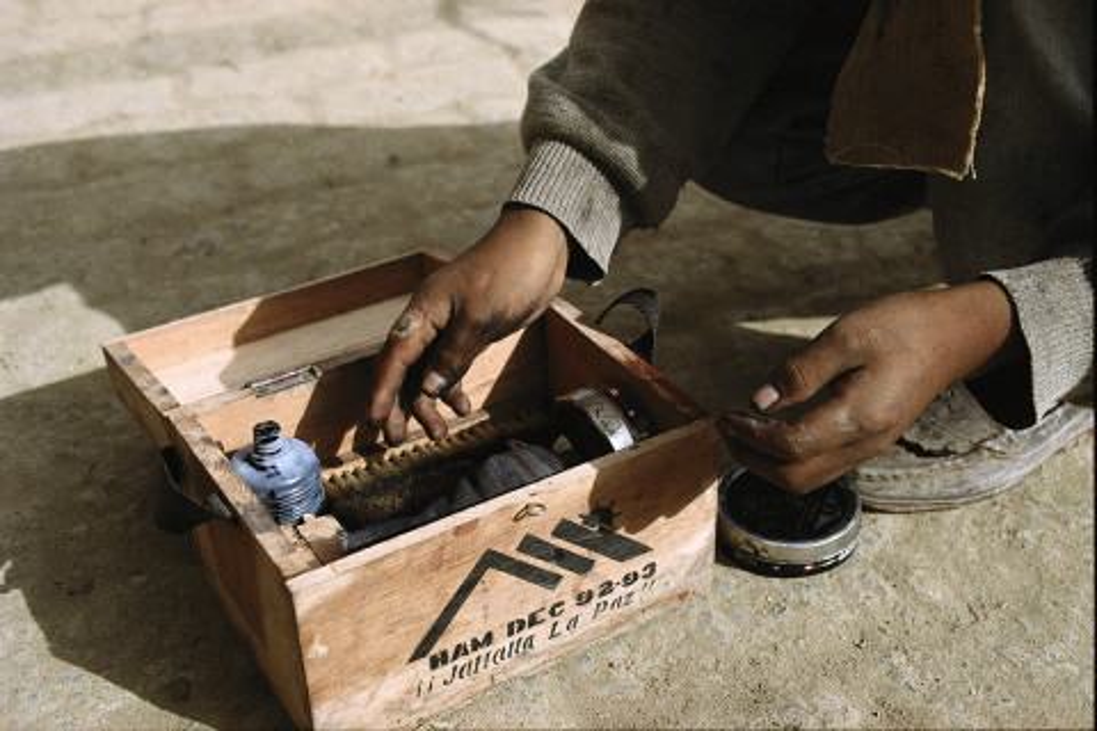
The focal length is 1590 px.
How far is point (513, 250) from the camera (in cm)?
96.0
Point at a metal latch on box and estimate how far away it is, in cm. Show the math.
Pixel: (284, 380)
Edge pixels: (245, 387), (318, 371)
Apparent span = sqrt((318 - 245)^2 + (387 - 371)^2) = 75 px
True span: about 4.6 cm
Distance = focal length * true span / apparent span = 1590 * 4.6 / 75 = 97.5 cm
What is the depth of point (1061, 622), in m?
0.968
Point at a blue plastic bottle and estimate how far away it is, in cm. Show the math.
Pixel: (282, 474)
Edge pixels: (252, 430), (309, 512)
Apparent span = sqrt((309 - 252)^2 + (512 - 430)^2) = 100 px
True span: about 5.7 cm
Distance = focal length * true span / apparent span = 1590 * 5.7 / 100 = 90.6 cm
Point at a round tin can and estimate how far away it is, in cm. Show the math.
Pixel: (787, 524)
Edge pixels: (721, 517), (858, 533)
Apparent span = sqrt((858 - 721)^2 + (533 - 517)^2) = 138 px
True span: about 8.7 cm
Distance = focal length * true span / apparent span = 1590 * 8.7 / 138 = 100.2 cm
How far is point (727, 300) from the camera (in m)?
1.293
